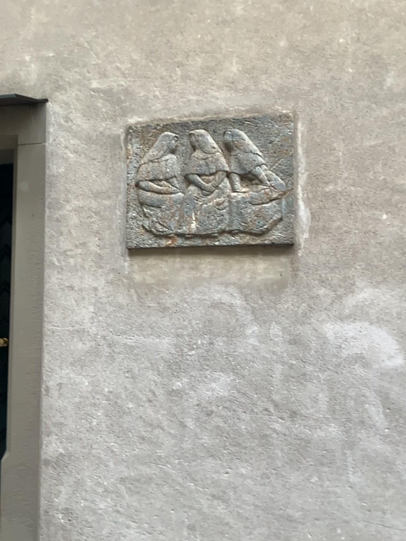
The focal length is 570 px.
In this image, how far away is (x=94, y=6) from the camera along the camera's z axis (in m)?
2.80

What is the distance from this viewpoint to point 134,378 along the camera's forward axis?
2.59 meters

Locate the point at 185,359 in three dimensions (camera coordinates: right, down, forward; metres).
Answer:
(-0.08, 0.40, 2.55)

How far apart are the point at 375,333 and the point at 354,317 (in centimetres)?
11

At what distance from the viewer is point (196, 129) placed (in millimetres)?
2599

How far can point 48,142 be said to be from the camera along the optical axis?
2.78 metres

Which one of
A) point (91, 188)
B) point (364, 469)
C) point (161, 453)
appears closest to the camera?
point (364, 469)

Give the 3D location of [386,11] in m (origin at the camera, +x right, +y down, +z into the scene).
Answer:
(0.81, -1.14, 2.48)

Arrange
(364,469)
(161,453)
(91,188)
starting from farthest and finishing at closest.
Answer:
(91,188), (161,453), (364,469)

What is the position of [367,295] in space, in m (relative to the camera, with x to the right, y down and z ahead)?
(0.70, 0.11, 2.40)

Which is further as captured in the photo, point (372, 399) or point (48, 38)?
point (48, 38)

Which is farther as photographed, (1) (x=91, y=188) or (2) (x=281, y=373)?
(1) (x=91, y=188)

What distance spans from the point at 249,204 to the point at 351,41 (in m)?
0.86

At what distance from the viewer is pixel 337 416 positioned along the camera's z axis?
2385mm

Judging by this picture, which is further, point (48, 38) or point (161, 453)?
point (48, 38)

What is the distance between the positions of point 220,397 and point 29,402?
2.95 feet

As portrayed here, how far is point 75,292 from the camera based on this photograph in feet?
8.81

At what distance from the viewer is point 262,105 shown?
257 cm

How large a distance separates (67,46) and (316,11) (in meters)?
1.21

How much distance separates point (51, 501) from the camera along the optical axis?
2.63 meters

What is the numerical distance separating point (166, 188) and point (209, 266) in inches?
16.0

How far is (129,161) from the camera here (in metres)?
2.65

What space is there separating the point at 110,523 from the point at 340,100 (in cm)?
215
